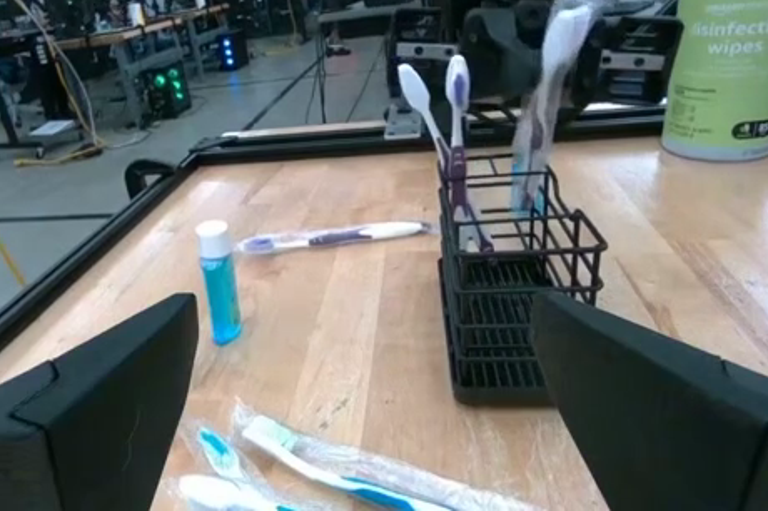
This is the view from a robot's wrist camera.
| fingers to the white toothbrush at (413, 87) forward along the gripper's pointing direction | 29.0 centimeters |
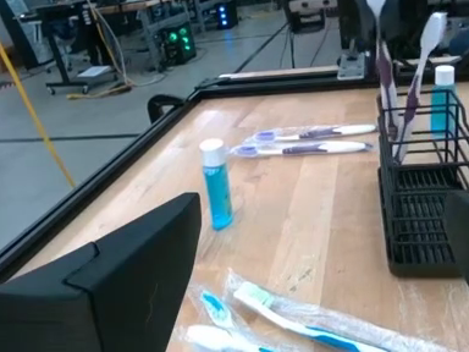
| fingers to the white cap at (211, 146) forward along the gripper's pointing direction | 26.2 centimeters |
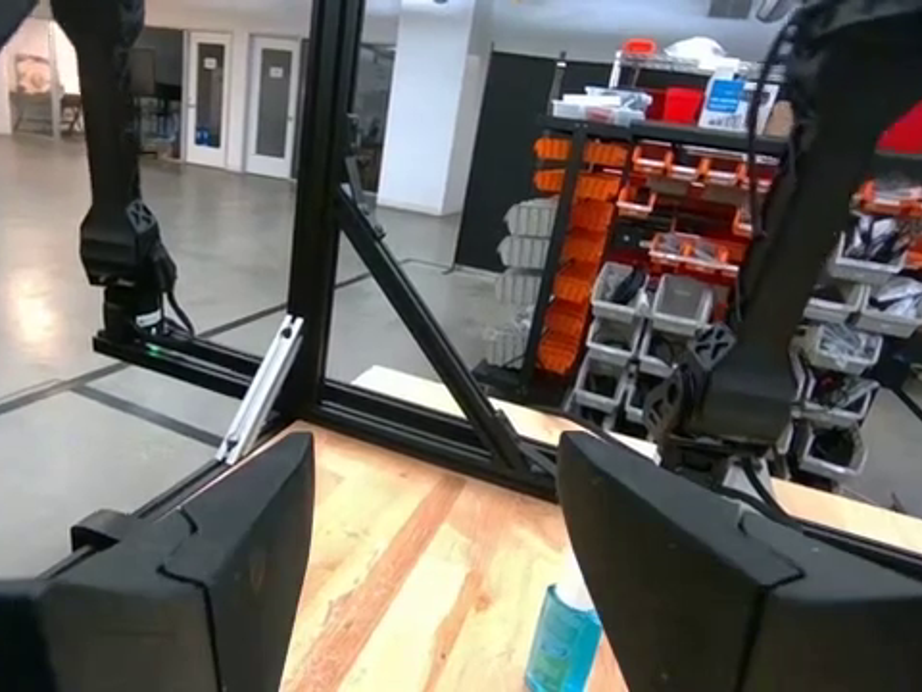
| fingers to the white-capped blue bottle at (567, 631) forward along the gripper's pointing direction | 16.3 centimeters |
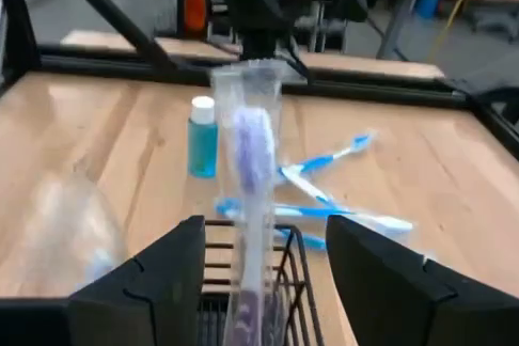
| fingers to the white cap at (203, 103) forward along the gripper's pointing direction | 24.1 centimeters |
